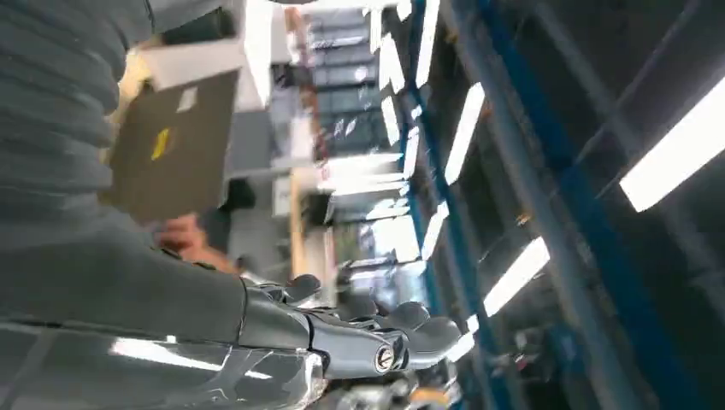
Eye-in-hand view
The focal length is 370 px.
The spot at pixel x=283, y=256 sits 303 cm from the camera.
